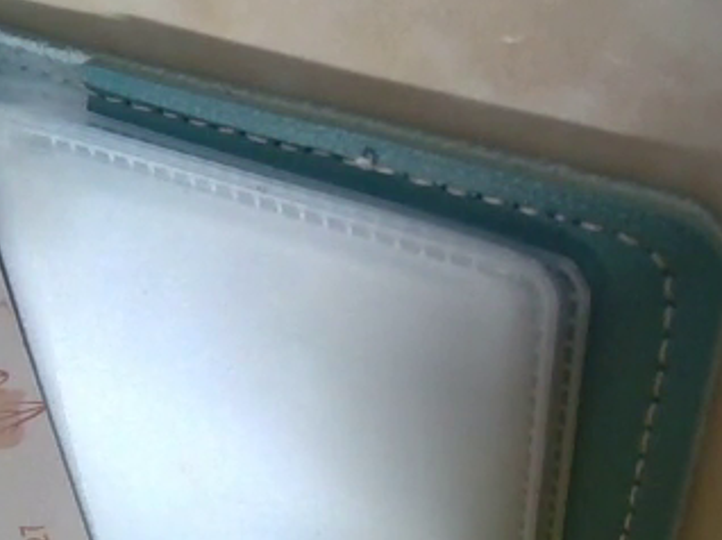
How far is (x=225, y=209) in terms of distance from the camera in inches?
3.08

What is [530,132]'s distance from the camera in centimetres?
6.5

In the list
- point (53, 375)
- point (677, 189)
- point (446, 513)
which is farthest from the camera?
point (53, 375)

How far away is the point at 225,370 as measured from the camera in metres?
0.088

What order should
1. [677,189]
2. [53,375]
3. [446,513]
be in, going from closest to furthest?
[677,189]
[446,513]
[53,375]

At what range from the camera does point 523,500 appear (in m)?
0.076

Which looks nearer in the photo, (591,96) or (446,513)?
(591,96)

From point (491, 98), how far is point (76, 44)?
43 millimetres

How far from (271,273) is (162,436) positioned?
1.19 inches

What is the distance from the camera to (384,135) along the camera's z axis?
0.231 ft

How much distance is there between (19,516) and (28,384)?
18mm

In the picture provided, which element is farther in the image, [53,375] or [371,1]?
[53,375]

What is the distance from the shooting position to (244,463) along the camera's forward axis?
0.308 feet

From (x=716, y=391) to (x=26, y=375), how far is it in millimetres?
75

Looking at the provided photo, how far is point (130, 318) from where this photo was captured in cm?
9.2

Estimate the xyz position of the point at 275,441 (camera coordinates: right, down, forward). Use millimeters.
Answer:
(-8, 17, 89)

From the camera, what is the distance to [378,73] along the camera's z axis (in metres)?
0.070

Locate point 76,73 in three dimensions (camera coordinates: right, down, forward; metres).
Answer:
(-0.025, -0.017, 0.085)

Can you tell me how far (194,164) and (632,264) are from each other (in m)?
0.038

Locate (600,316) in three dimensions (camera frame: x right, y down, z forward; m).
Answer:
(0.018, 0.003, 0.065)

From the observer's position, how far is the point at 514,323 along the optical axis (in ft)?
0.220
